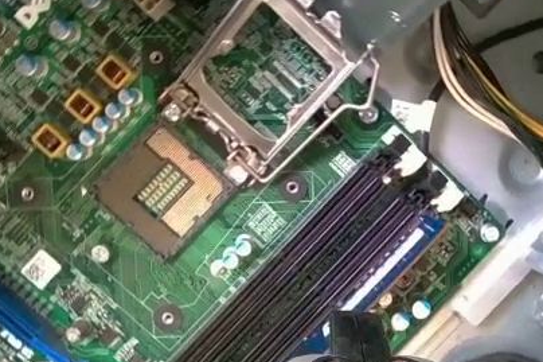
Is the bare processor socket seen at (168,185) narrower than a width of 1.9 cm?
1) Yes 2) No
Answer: 2
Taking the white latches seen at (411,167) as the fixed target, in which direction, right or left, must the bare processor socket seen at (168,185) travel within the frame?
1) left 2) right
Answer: 2
